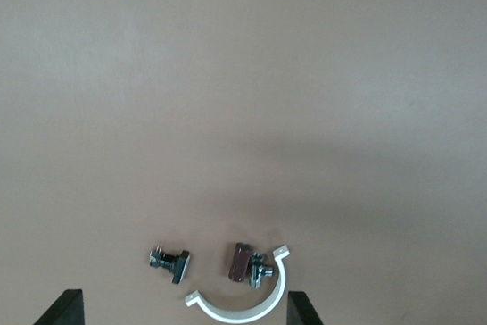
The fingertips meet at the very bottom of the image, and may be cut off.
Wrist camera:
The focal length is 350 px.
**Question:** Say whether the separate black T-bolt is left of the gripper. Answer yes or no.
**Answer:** Yes.

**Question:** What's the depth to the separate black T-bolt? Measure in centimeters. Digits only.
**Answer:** 58.1

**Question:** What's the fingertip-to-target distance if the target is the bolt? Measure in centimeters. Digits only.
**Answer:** 44.5

